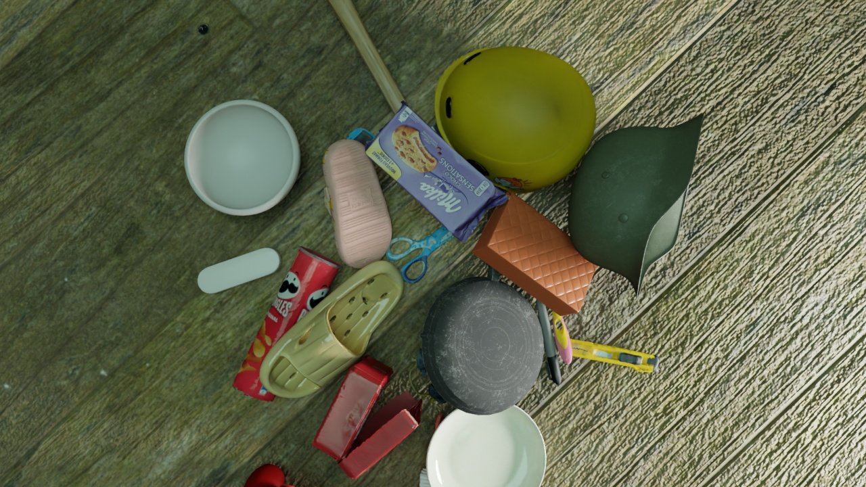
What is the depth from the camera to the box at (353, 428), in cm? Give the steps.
Edge pixels: (313, 446), (391, 368)
True size across the line of sight: about 15.9 cm
Size in pixels = sqrt((391 - 313)^2 + (446 - 368)^2) = 110 px
Focal length: about 620 px
Depth = focal length * true size / size in pixels = 620 * 15.9 / 110 = 89.6 cm
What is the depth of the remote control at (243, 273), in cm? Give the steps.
Edge pixels: (197, 284), (279, 255)
True size across the line of sight: about 13.8 cm
Size in pixels = sqrt((279 - 197)^2 + (284 - 255)^2) = 87 px
Depth = focal length * true size / size in pixels = 620 * 13.8 / 87 = 98.3 cm
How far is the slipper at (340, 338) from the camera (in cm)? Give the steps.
Edge pixels: (267, 390), (401, 274)
True size across the line of sight: about 26.1 cm
Size in pixels = sqrt((401 - 267)^2 + (390 - 274)^2) = 177 px
Depth = focal length * true size / size in pixels = 620 * 26.1 / 177 = 91.4 cm
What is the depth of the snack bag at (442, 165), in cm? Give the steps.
Edge pixels: (382, 127), (482, 217)
True size across the line of sight: about 19.5 cm
Size in pixels = sqrt((482 - 382)^2 + (217 - 127)^2) = 135 px
Depth = focal length * true size / size in pixels = 620 * 19.5 / 135 = 89.6 cm
